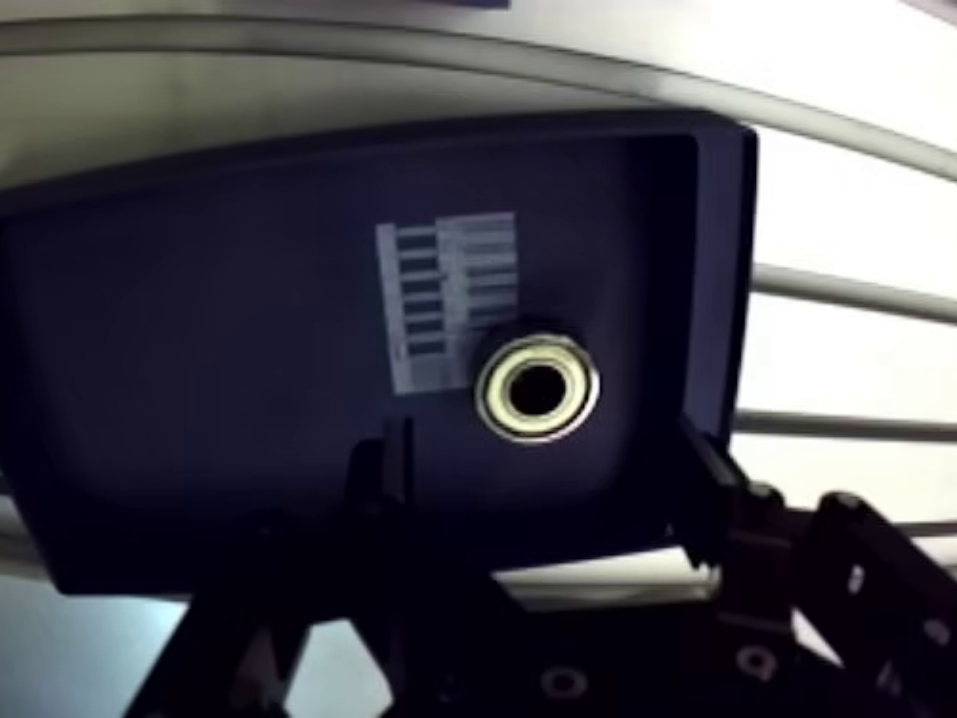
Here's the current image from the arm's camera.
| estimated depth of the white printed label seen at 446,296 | 0.19m |
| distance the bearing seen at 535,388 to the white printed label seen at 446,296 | 0.04m |
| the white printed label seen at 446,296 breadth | 0.04m |
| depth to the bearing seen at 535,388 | 0.20m |
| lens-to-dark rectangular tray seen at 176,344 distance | 0.20m |
